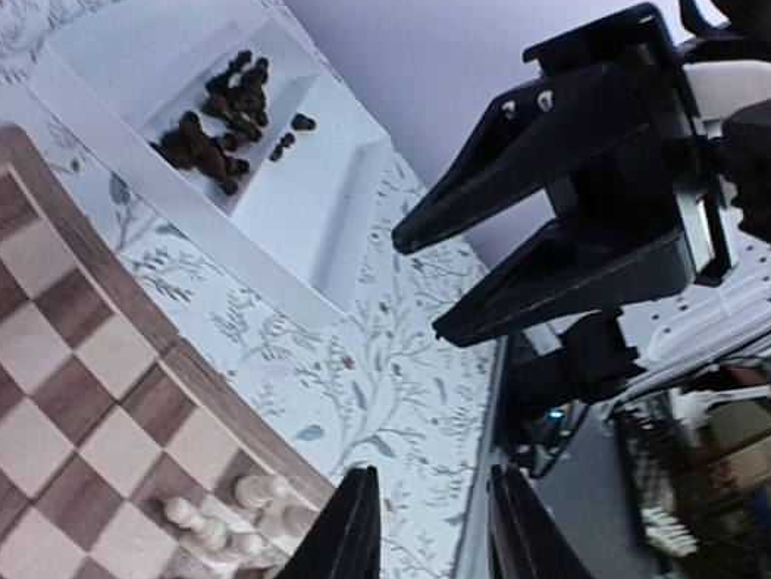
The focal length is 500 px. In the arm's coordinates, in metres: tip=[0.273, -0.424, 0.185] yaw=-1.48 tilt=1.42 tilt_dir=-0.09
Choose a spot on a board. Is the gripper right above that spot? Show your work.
Board: pixel (100, 416)
Going straight down, the gripper lands at: (154, 547)
Offset right in the image ≈ -0.041 m
Offset up in the image ≈ 0.043 m
Image right, in the arm's axes = (cos(yaw), sin(yaw)) = (cos(-1.48), sin(-1.48)) = (0.091, -0.996)
Image up, in the arm's axes = (-sin(yaw), cos(yaw)) = (0.996, 0.091)
Move = offset right × image right + offset up × image up = -0.041 × (0.091, -0.996) + 0.043 × (0.996, 0.091) = (0.039, 0.045) m
New position = tip + move = (0.273, -0.424) + (0.039, 0.045) = (0.312, -0.379) m
Distance to move = √(0.039² + 0.045²) = 0.060 m
Lined up (within 0.02 m)? 0.060 ≥ 0.02, so no
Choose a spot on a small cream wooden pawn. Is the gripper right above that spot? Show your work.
Small cream wooden pawn: pixel (210, 531)
Going straight down, the gripper lands at: (154, 547)
Offset right in the image ≈ 0.024 m
Offset up in the image ≈ 0.018 m
Image right, in the arm's axes = (cos(yaw), sin(yaw)) = (cos(-1.48), sin(-1.48)) = (0.091, -0.996)
Image up, in the arm's axes = (-sin(yaw), cos(yaw)) = (0.996, 0.091)
Move = offset right × image right + offset up × image up = 0.024 × (0.091, -0.996) + 0.018 × (0.996, 0.091) = (0.020, -0.022) m
New position = tip + move = (0.273, -0.424) + (0.020, -0.022) = (0.293, -0.446) m
Distance to move = √(0.020² + (-0.022)²) = 0.030 m
Lined up (within 0.02 m)? 0.030 ≥ 0.02, so no
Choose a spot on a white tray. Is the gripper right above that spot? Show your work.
White tray: pixel (119, 72)
Going straight down, the gripper lands at: (154, 547)
Offset right in the image ≈ -0.148 m
Offset up in the image ≈ 0.260 m
Image right, in the arm's axes = (cos(yaw), sin(yaw)) = (cos(-1.48), sin(-1.48)) = (0.091, -0.996)
Image up, in the arm's axes = (-sin(yaw), cos(yaw)) = (0.996, 0.091)
Move = offset right × image right + offset up × image up = -0.148 × (0.091, -0.996) + 0.260 × (0.996, 0.091) = (0.245, 0.171) m
New position = tip + move = (0.273, -0.424) + (0.245, 0.171) = (0.518, -0.253) m
Distance to move = √(0.245² + 0.171²) = 0.299 m
Lined up (within 0.02 m)? 0.299 ≥ 0.02, so no
